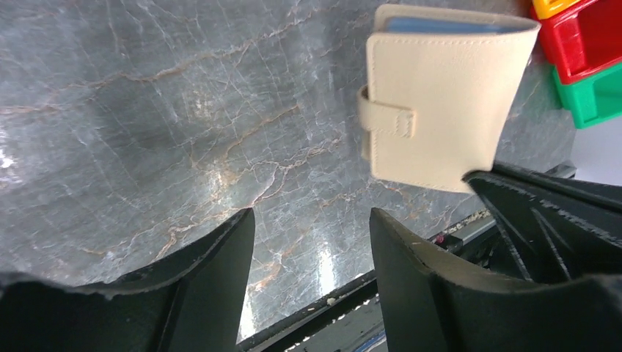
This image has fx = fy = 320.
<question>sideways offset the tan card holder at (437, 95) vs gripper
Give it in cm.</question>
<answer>My estimate is 6.4 centimetres to the right.</answer>
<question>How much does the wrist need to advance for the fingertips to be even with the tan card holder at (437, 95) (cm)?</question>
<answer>Estimated 5.3 centimetres.</answer>
